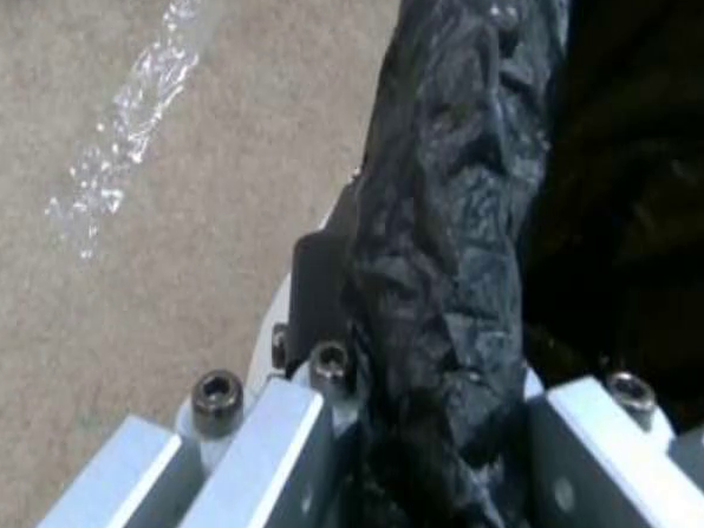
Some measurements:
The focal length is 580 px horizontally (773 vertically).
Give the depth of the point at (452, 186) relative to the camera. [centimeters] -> approx. 9.6 centimetres
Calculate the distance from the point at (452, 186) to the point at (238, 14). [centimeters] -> approx. 52.9 centimetres
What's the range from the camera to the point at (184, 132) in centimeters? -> approx. 51.1 centimetres
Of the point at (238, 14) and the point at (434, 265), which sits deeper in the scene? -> the point at (238, 14)
